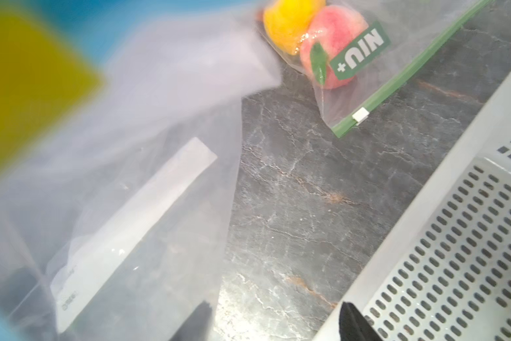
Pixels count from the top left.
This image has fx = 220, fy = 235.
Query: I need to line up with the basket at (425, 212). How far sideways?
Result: 4.0 inches right
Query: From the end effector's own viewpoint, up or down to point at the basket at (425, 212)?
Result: Up
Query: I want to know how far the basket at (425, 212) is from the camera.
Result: 5.9 inches
